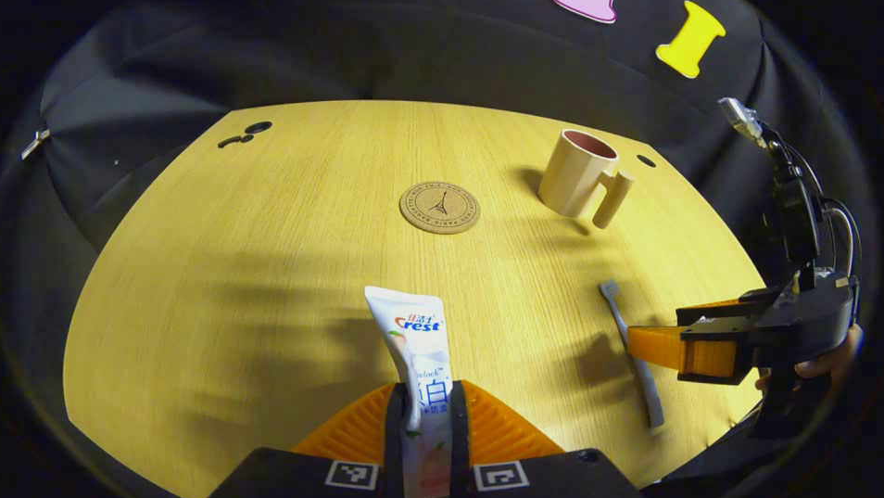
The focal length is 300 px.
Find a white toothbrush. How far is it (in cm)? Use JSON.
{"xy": [611, 288], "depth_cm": 27.1}
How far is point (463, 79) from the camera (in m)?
0.492
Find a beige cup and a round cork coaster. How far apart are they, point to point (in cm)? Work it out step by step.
Beige cup: at (582, 165), depth ~ 29.1 cm
Round cork coaster: at (437, 205), depth ~ 32.4 cm
Difference across the image ~ 17.2 cm
Depth difference = 32.4 - 29.1 = 3.3 cm
Distance = sqrt(difference across the image**2 + depth difference**2) = sqrt(17.2**2 + 3.3**2) = 17.5 cm
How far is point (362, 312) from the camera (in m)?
0.232
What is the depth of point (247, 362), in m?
0.185
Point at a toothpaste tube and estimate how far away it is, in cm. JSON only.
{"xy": [409, 313], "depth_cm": 13.8}
